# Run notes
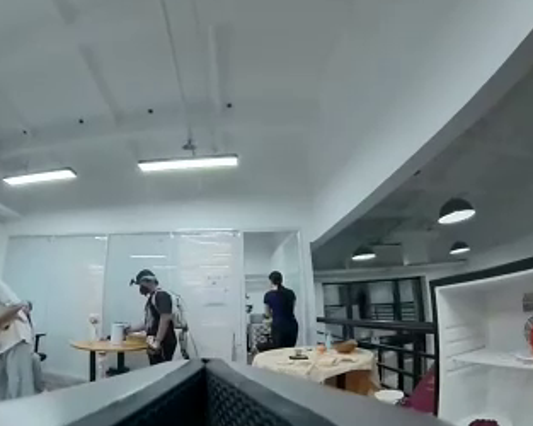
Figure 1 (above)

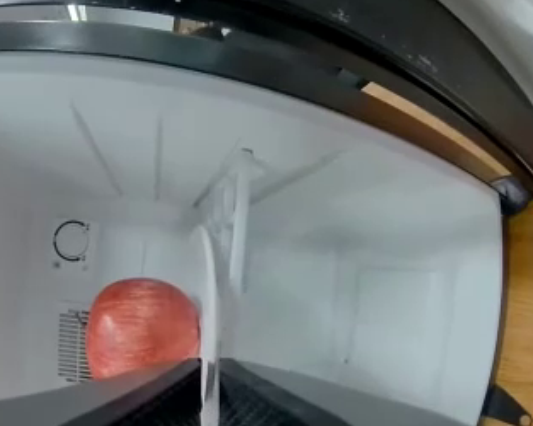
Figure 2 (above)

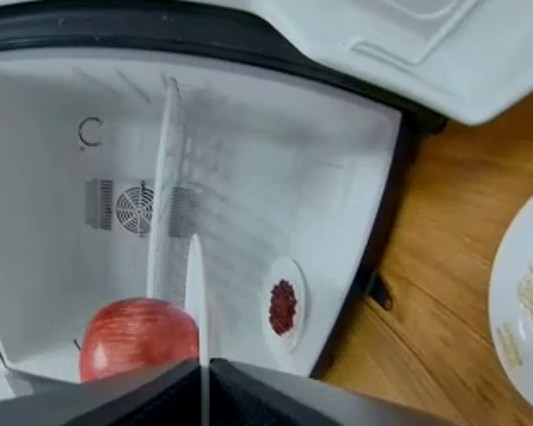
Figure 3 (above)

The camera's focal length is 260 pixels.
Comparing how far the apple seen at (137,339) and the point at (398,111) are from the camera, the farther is the point at (398,111).
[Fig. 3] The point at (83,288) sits 0.4 meters from the camera.
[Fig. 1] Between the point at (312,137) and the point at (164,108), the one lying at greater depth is the point at (312,137).
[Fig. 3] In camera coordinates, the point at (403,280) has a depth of 0.3 meters.
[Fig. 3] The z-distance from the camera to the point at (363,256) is 0.3 meters.
